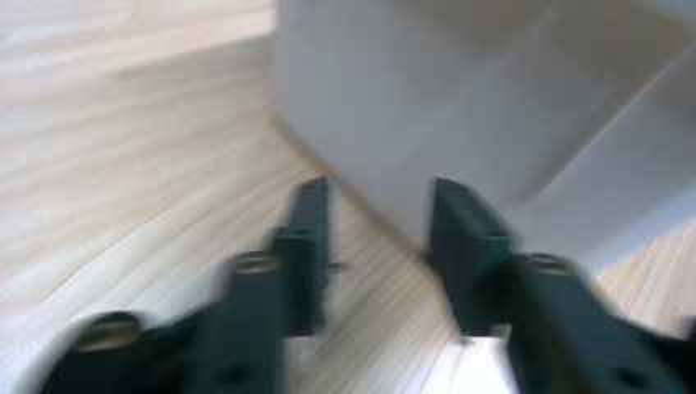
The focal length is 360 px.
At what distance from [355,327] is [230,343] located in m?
0.088

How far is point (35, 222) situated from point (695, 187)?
19.7 centimetres

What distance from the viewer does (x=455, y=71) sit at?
8.5cm

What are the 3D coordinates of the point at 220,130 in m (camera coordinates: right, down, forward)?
(-0.065, -0.034, 0.183)

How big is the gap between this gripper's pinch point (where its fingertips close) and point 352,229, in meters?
0.051

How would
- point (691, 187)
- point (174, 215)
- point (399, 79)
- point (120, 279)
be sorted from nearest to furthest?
point (691, 187) < point (399, 79) < point (120, 279) < point (174, 215)

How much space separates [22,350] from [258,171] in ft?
0.340

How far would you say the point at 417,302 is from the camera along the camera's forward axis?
14.6 centimetres

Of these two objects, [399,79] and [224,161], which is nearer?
[399,79]

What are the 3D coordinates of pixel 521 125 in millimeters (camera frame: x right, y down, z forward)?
(40, -16, 81)

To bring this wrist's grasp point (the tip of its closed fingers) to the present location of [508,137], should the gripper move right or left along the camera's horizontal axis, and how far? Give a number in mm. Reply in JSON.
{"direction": "right", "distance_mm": 28}

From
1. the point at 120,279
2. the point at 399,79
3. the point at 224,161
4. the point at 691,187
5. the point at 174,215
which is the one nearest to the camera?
the point at 691,187

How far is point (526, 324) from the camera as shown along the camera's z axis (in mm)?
65

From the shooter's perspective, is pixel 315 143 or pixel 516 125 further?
pixel 315 143

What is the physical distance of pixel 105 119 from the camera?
172 mm

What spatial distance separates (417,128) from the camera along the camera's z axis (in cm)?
10.5

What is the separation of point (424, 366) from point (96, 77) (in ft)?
0.702

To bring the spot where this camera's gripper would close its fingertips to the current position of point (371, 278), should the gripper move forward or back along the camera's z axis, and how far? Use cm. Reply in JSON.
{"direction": "forward", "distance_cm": 3.6}

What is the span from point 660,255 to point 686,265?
0.047 ft

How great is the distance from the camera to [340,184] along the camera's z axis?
0.574ft

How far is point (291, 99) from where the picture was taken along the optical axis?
0.545 ft

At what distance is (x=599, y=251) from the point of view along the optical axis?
0.085m

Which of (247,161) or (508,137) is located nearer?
(508,137)

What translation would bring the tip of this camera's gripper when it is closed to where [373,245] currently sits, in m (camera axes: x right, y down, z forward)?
(0.001, 0.015, 0.046)

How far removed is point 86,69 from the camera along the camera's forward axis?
0.626 feet

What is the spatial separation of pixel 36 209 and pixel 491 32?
169 mm

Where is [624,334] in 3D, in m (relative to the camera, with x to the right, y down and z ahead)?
(0.043, 0.021, 0.054)
